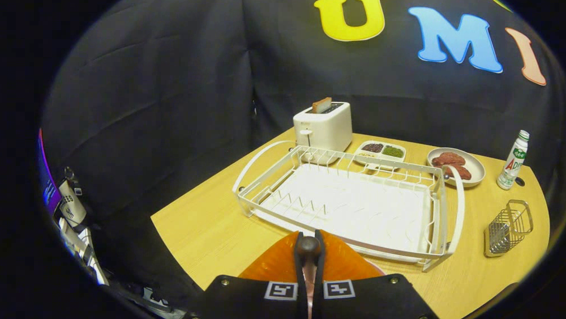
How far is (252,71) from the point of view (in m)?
0.98

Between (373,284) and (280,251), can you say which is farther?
(280,251)

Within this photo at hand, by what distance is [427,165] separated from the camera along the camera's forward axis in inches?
17.37

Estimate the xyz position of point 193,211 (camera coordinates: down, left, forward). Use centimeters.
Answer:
(16.3, 25.5, 46.0)

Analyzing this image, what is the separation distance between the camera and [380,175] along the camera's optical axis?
0.45 m

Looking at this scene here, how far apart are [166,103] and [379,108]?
95.3cm

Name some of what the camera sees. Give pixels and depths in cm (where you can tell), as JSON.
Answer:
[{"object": "orange plate", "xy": [346, 263]}, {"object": "small wire basket", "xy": [508, 228]}, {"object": "white wire dish rack", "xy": [245, 189]}, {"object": "bottle", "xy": [513, 159]}, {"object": "small two-part dish", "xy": [380, 151], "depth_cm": 55.7}, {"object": "white toaster", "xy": [323, 127], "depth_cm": 49.0}]

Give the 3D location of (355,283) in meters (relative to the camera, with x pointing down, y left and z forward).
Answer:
(0.064, -0.029, 0.061)

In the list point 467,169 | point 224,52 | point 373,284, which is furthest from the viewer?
point 224,52

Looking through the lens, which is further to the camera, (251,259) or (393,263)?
(251,259)

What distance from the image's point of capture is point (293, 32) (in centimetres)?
69.3

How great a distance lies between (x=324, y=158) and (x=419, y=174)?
11.18 inches

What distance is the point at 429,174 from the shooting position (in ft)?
1.30

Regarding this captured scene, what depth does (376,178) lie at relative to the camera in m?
0.43

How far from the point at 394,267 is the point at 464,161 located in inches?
18.85

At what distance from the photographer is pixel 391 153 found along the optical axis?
0.53 m

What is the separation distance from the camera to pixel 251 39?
0.86 metres

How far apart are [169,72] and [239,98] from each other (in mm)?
444
